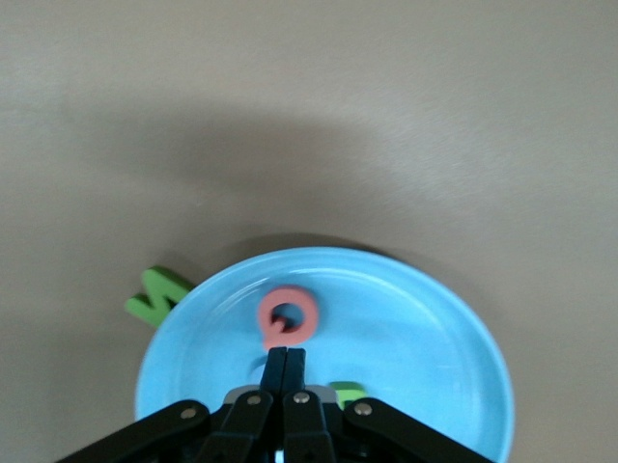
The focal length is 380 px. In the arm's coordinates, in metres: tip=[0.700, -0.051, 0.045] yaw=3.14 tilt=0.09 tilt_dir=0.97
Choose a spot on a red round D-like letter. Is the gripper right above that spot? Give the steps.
Red round D-like letter: at (286, 314)
Going straight down, the gripper lands at: (294, 329)
Offset right in the picture ≈ -0.004 m
Offset up in the picture ≈ 0.007 m
Picture right, in the arm's axes = (cos(yaw), sin(yaw)) = (cos(3.14), sin(3.14)) = (-1.000, 0.002)
Picture up, in the arm's axes = (-sin(yaw), cos(yaw)) = (-0.002, -1.000)
Move = offset right × picture right + offset up × picture up = -0.004 × (-1.000, 0.002) + 0.007 × (-0.002, -1.000) = (0.004, -0.007) m
Goal = tip + move = (0.700, -0.051) + (0.004, -0.007) = (0.704, -0.058) m
Distance to move = √(0.004² + (-0.007)²) = 0.008 m
Lined up (within 0.02 m)? 0.008 < 0.02, so yes
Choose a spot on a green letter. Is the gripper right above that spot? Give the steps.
Green letter: at (348, 392)
Going straight down, the gripper lands at: (294, 329)
Offset right in the picture ≈ 0.029 m
Offset up in the picture ≈ -0.037 m
Picture right, in the arm's axes = (cos(yaw), sin(yaw)) = (cos(3.14), sin(3.14)) = (-1.000, 0.002)
Picture up, in the arm's axes = (-sin(yaw), cos(yaw)) = (-0.002, -1.000)
Move = offset right × picture right + offset up × picture up = 0.029 × (-1.000, 0.002) + (-0.037) × (-0.002, -1.000) = (-0.029, 0.037) m
Goal = tip + move = (0.700, -0.051) + (-0.029, 0.037) = (0.671, -0.014) m
Distance to move = √((-0.029)² + 0.037²) = 0.047 m
Lined up (within 0.02 m)? 0.047 ≥ 0.02, so no
